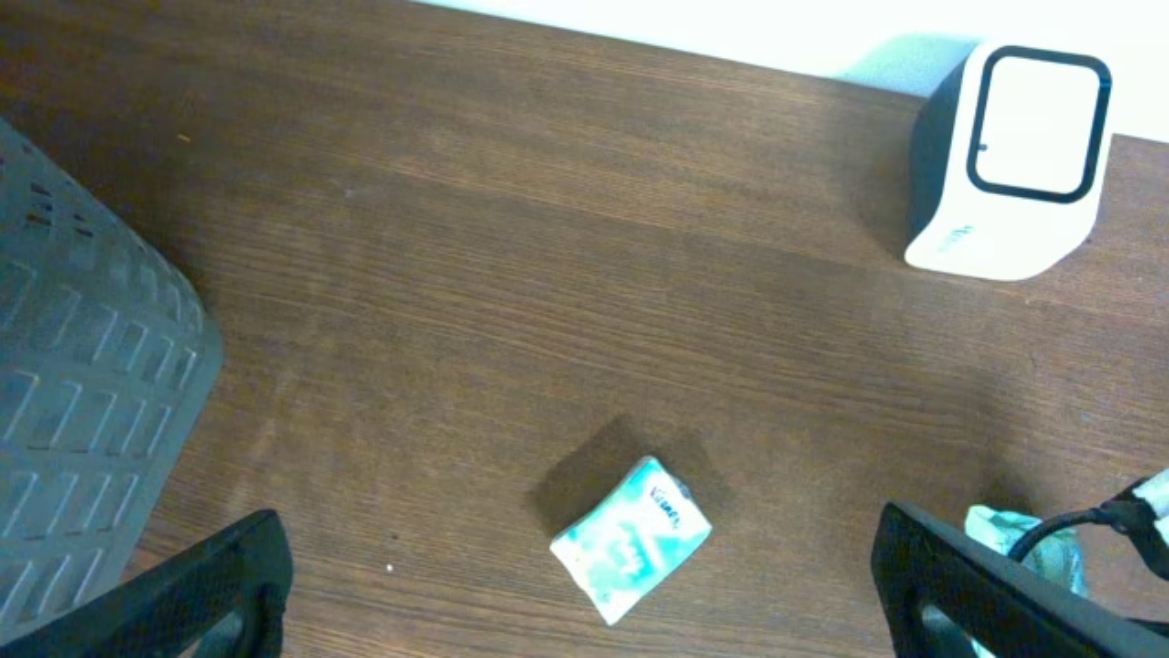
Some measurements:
Please, the length of the small teal-and-white pack? 7.6 centimeters
Tell me how wide the small teal-and-white pack is. 5.1 centimeters
What depth would a depth sensor at the camera report for the small teal-and-white pack? 31.7 centimeters
